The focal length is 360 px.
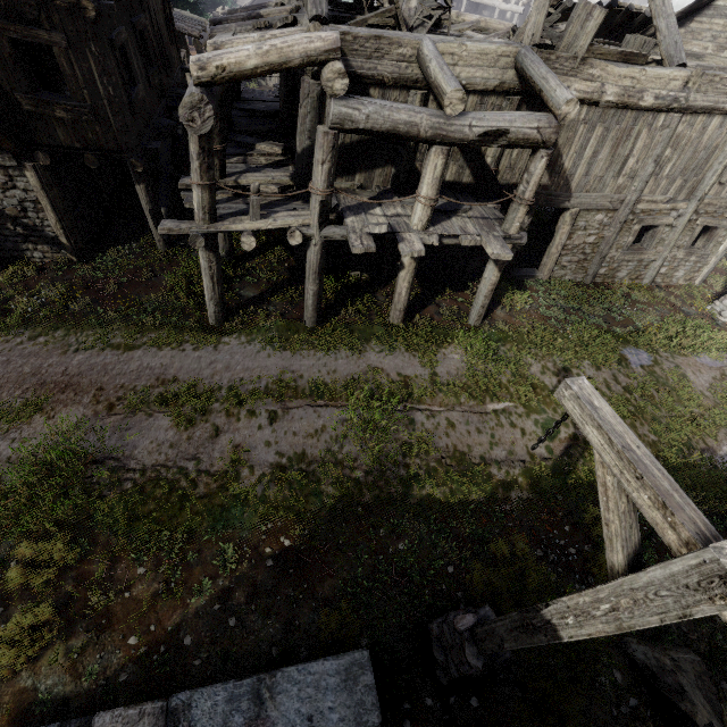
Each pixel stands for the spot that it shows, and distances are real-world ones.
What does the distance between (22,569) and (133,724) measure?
3017 mm

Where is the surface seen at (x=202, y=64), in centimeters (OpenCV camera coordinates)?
(-262, -487, 591)

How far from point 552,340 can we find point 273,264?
8.45 m

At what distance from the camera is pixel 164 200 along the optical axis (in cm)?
1127

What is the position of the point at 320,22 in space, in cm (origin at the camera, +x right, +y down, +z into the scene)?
(-90, -718, 765)

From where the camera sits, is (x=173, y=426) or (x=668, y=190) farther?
(x=668, y=190)

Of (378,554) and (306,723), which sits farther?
(378,554)

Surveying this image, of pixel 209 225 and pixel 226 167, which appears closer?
pixel 209 225

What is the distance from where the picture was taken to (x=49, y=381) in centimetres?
754

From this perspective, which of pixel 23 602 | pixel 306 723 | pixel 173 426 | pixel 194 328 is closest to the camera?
pixel 306 723

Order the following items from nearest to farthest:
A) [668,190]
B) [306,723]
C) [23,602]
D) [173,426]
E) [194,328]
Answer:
[306,723] → [23,602] → [173,426] → [194,328] → [668,190]

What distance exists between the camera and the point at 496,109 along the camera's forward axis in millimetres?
8789

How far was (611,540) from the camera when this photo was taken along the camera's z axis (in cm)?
259

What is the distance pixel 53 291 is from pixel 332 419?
810cm

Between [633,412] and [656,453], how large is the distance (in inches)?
43.5

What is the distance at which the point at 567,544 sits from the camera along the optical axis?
6680 mm

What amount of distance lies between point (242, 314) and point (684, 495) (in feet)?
30.6

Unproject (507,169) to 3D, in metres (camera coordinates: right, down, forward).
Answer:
(3.88, -5.23, 9.82)

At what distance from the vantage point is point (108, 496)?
19.9 feet

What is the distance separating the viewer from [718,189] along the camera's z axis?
37.1ft

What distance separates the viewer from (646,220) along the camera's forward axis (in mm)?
11570

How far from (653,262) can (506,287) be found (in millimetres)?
5853

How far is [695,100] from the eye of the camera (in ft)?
30.7
